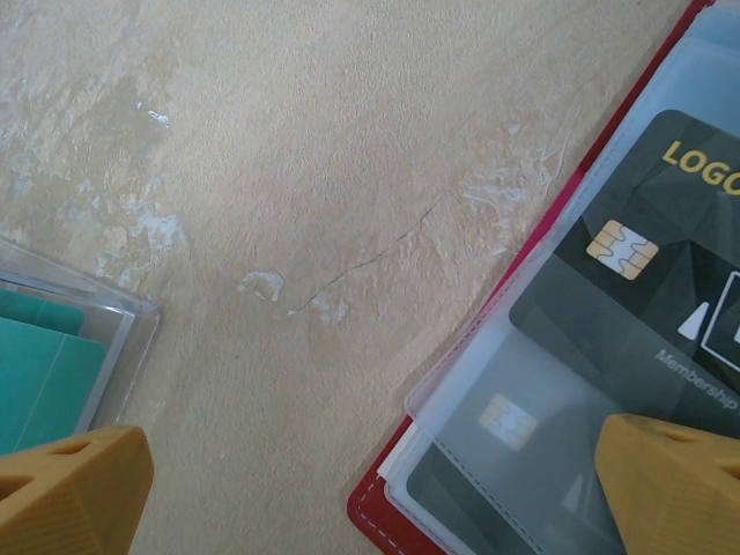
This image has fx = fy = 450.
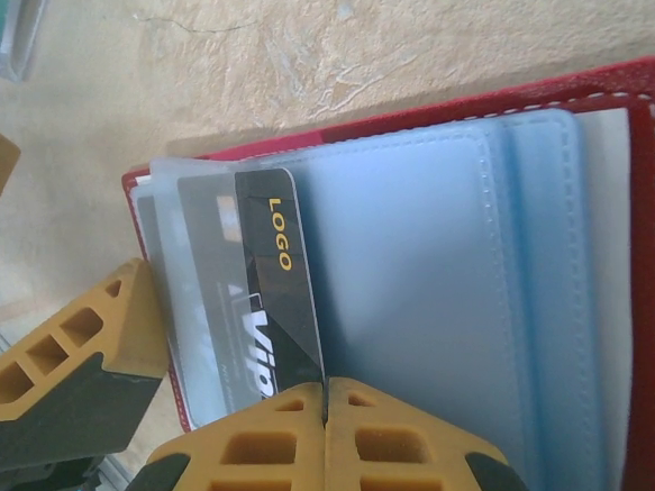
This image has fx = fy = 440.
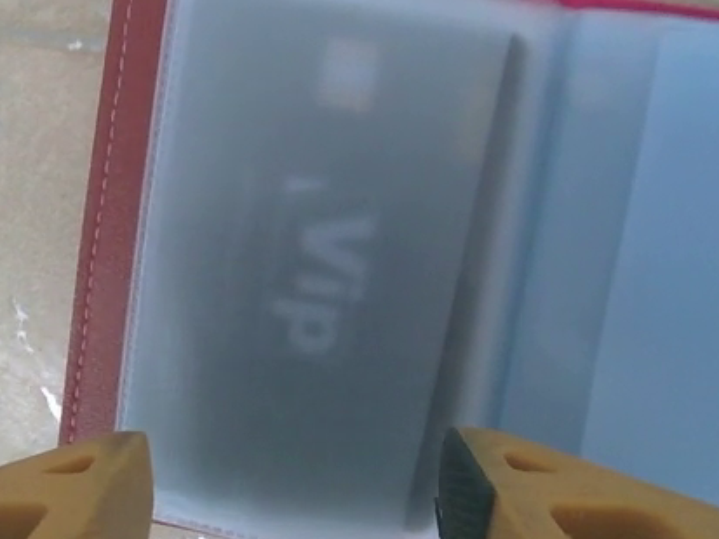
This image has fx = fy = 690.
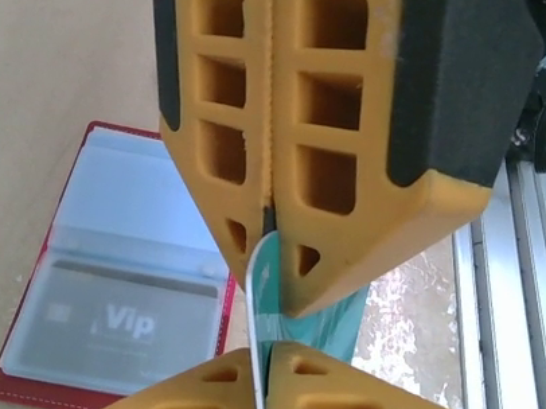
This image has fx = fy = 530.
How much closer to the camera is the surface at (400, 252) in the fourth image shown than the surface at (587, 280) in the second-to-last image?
0.037 metres
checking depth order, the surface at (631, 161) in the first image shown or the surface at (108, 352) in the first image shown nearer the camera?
the surface at (631, 161) in the first image shown
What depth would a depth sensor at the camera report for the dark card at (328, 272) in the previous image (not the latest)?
0.117 metres
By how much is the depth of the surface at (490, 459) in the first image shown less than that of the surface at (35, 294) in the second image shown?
0.223 metres
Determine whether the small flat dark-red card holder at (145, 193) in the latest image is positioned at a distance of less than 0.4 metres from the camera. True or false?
true
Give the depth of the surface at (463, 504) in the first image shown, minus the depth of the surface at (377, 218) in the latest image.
0.025 metres
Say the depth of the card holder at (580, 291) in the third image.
0.120 metres
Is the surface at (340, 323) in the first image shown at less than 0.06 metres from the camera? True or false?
false
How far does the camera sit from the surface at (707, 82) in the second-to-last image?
0.114 metres
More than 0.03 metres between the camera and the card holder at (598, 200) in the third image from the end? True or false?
true
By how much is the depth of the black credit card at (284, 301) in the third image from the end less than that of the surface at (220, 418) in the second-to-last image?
0.024 metres
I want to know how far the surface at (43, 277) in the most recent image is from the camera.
0.264 metres
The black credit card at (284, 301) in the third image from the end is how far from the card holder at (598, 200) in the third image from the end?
0.063 metres
